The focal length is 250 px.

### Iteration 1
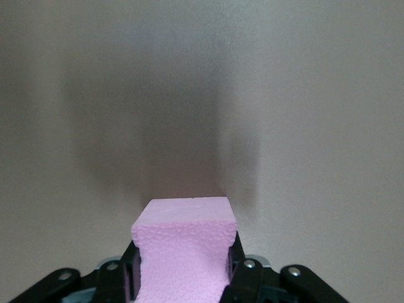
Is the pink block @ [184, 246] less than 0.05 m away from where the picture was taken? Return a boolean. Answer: False

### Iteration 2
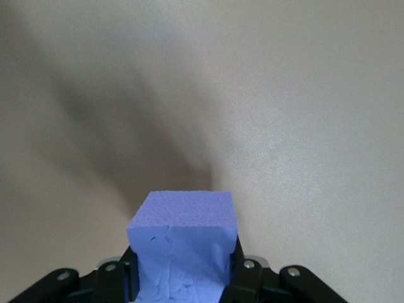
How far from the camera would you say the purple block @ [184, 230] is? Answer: 0.121 m

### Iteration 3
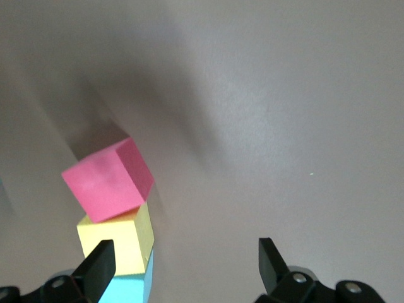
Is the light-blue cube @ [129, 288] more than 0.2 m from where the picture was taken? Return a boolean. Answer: True
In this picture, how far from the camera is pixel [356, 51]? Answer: 0.258 m
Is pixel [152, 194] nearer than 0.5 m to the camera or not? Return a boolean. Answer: True

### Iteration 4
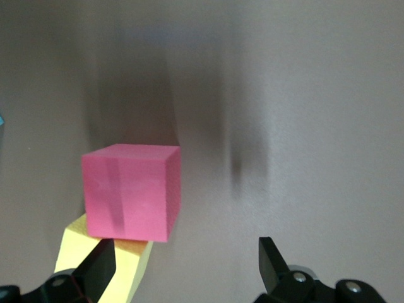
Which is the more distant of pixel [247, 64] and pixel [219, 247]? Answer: Pixel [219, 247]
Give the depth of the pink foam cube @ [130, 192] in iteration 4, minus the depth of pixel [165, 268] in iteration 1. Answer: 0.031 m

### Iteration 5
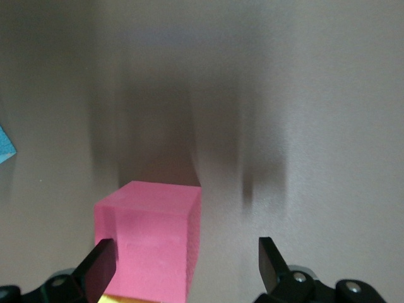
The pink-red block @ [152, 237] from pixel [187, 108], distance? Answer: 0.097 m
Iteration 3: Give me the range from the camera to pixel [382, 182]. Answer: 0.300 m

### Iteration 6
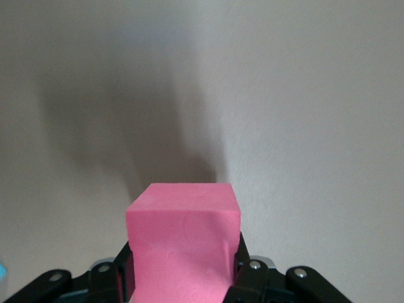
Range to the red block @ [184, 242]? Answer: 0.124 m
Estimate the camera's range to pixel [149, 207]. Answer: 0.127 m
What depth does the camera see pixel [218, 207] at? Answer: 0.127 m
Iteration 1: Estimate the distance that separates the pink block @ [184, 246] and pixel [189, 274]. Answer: 0.017 m
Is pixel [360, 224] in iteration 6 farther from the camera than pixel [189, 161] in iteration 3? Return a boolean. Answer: False
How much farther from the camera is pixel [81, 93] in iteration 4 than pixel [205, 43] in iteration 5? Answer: 0.036 m
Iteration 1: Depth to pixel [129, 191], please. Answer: 0.191 m
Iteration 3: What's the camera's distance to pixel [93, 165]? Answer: 0.226 m
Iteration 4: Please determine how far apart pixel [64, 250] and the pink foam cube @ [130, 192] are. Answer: 0.070 m
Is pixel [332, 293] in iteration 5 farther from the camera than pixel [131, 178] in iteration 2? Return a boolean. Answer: False
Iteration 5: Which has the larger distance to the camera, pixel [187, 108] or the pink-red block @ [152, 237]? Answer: Pixel [187, 108]
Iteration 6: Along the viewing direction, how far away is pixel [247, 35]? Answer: 0.203 m
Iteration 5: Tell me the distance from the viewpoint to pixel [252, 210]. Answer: 0.194 m
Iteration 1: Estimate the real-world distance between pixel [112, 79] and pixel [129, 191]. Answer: 0.088 m
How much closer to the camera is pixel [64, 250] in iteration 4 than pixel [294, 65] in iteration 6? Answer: 0.030 m
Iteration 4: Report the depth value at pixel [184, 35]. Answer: 0.200 m
